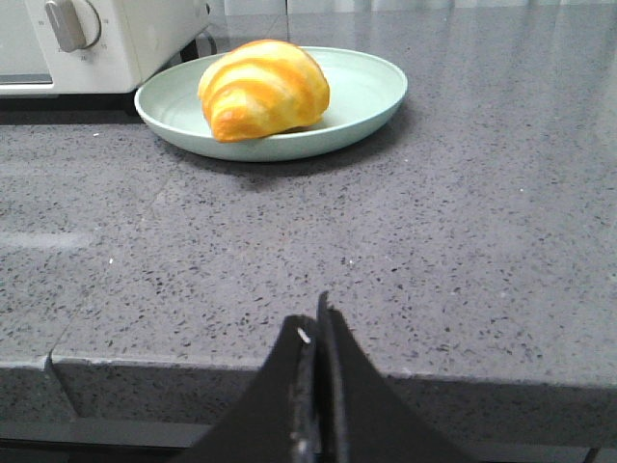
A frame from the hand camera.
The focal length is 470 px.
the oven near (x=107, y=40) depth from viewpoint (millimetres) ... 328
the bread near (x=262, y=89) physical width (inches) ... 3.1
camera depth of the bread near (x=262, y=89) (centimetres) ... 26.3
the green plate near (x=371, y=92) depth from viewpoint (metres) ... 0.379
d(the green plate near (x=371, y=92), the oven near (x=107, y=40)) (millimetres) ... 196
